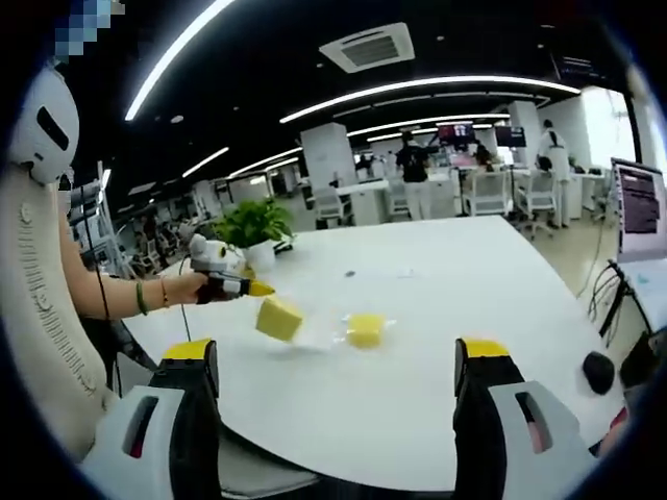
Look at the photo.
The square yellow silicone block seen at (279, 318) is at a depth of 0.4 m.
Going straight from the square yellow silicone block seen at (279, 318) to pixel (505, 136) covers 3.8 m.
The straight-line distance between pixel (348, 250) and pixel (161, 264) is 5.6 m.
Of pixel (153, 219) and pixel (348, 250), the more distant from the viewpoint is pixel (153, 219).
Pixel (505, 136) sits 2.3 m from the camera.
